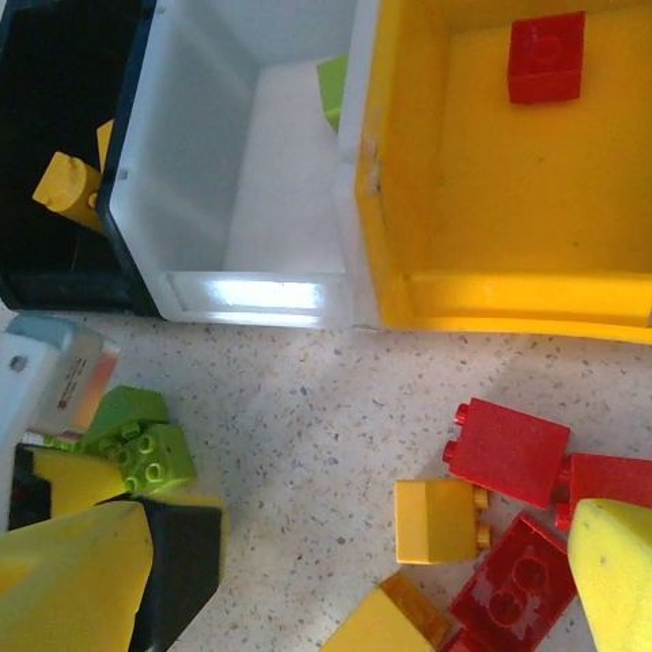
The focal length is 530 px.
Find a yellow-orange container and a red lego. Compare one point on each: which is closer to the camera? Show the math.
Yellow-orange container: pixel (568, 218), depth ≈ 24.1 cm
Red lego: pixel (507, 451), depth ≈ 20.2 cm
Compare the depths: 20.2 < 24.1
Closer: red lego
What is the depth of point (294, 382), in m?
0.28
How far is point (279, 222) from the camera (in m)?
0.30
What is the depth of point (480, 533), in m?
0.22
